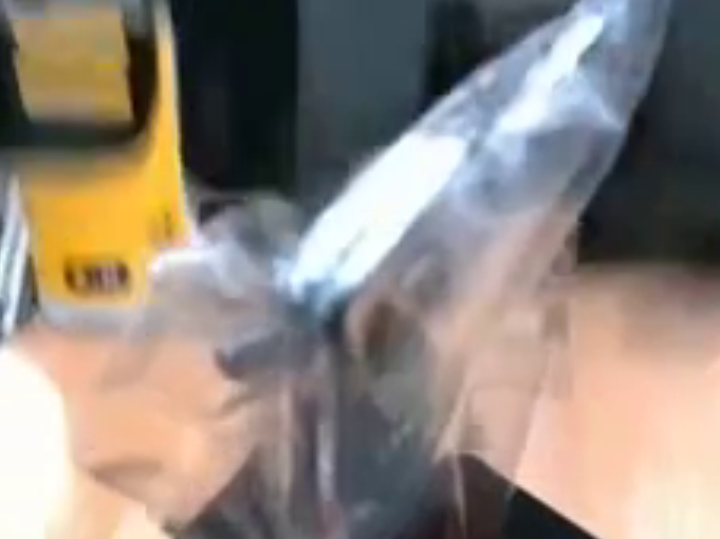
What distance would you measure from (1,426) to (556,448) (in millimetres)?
267

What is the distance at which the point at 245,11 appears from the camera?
12.5 cm

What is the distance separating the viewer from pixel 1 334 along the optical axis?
1.966ft

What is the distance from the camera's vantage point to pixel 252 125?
130 millimetres

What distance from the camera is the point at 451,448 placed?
0.079 metres

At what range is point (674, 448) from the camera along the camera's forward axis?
45.8cm

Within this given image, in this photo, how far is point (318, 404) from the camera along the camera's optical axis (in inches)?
2.84

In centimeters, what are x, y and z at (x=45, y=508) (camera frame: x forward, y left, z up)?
(42.3, 13.5, -10.3)

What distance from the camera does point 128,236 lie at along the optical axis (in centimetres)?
58.2

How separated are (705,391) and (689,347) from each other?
2.12 inches

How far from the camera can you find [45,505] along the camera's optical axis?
42.5 centimetres

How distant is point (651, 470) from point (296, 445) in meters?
0.397

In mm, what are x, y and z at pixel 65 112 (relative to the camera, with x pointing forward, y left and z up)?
(164, 48, 25)
